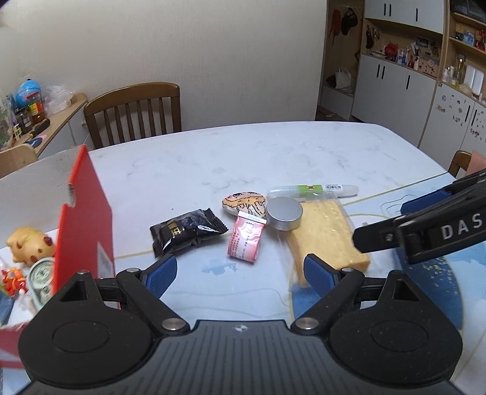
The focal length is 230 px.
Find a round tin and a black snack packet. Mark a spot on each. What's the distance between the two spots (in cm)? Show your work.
Round tin: at (284, 211), depth ≈ 23.7 cm
Black snack packet: at (188, 229), depth ≈ 23.2 cm
Difference in the image plane ≈ 10.2 cm
Depth difference = 23.7 − 23.2 = 0.5 cm
Straight-line distance = √(difference in the image plane² + depth difference²) = √(10.2² + 0.5²) = 10.2 cm
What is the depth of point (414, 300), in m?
0.06
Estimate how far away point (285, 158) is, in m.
0.40
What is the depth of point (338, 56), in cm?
234.6
